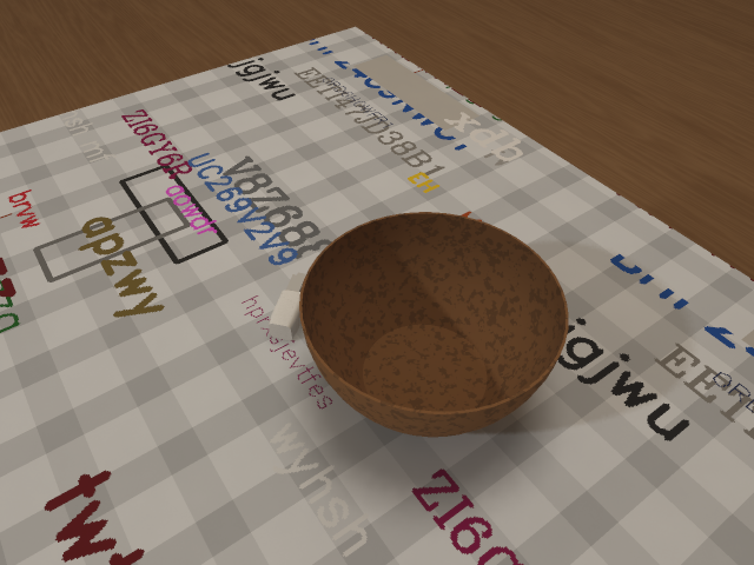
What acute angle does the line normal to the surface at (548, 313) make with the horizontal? 14 deg
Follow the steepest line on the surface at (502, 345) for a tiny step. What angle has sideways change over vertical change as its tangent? 36 deg
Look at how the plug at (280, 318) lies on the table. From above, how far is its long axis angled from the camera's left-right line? 77 deg
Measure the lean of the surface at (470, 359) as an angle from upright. 90 deg
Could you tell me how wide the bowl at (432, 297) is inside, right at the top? 11 cm
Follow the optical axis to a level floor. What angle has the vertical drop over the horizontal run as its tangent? 47 deg
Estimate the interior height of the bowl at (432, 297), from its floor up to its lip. 6 cm
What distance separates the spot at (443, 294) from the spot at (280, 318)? 9 cm
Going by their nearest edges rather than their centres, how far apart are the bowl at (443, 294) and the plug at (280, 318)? 3 cm
